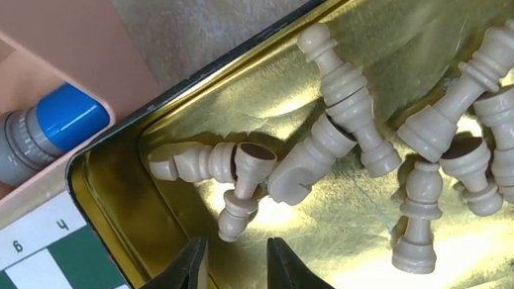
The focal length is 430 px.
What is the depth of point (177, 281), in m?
0.102
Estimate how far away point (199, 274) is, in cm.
11.6
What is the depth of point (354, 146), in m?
0.156
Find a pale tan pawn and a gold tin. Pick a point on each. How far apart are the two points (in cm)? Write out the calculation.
Pale tan pawn: at (346, 94), depth ≈ 14.9 cm
Gold tin: at (410, 12), depth ≈ 14.6 cm
Offset in the image plane ≈ 3.5 cm
Depth offset = 14.9 − 14.6 = 0.3 cm
Distance = √(offset in the image plane² + depth offset²) = √(3.5² + 0.3²) = 3.5 cm
